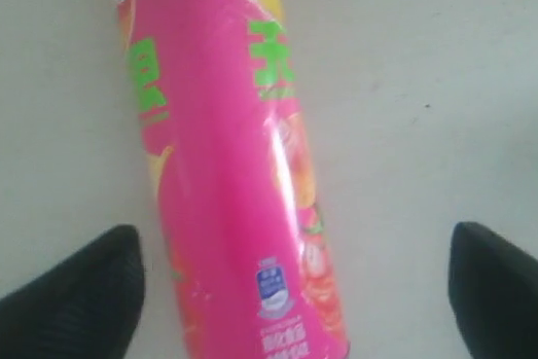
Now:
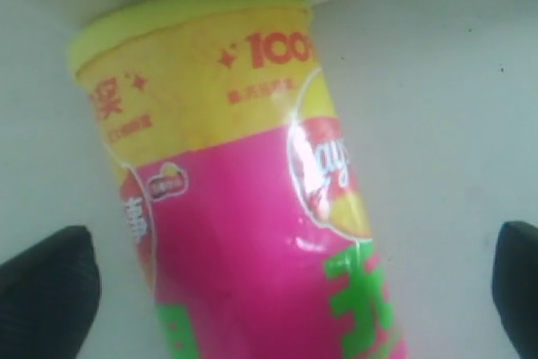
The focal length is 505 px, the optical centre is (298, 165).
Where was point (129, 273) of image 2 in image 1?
[104, 69]
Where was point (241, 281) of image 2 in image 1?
[192, 18]
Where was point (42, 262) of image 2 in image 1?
on the gripper
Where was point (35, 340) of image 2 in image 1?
on the gripper
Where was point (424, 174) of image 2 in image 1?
[336, 31]
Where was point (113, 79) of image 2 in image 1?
out of view
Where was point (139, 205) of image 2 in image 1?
out of view
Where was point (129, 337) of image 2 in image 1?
[100, 117]
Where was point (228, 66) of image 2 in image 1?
out of view
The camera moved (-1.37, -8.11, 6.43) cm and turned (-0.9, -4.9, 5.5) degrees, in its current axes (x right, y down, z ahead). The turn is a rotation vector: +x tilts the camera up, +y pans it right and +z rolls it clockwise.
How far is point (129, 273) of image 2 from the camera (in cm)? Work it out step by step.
Match in image 1: (104, 69)
Lens distortion: small
Without the rotation = (104, 69) rotated by (0.9, 4.9, -5.5) degrees = (143, 80)
Parallax in y = 80 - 273 = -193 px
Pixels from centre = 80 - 165 = -85 px
Depth = (focal length * move down - pixels from centre * move ahead) / parallax = (505 * (-8.11) - (-85) * 6.43) / (-193) = (-4095.55 - (-546.55)) / (-193) = -3549 / (-193) = 18.4 cm
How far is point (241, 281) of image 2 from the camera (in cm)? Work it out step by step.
Match in image 1: (192, 18)
Lens distortion: small
Without the rotation = (192, 18) rotated by (0.9, 4.9, -5.5) degrees = (222, 20)
Parallax in y = 20 - 281 = -261 px
Pixels from centre = 20 - 165 = -145 px
Depth = (focal length * move down - pixels from centre * move ahead) / parallax = (505 * (-8.11) - (-145) * 6.43) / (-261) = (-4095.55 - (-932.35)) / (-261) = -3163.2 / (-261) = 12.1 cm
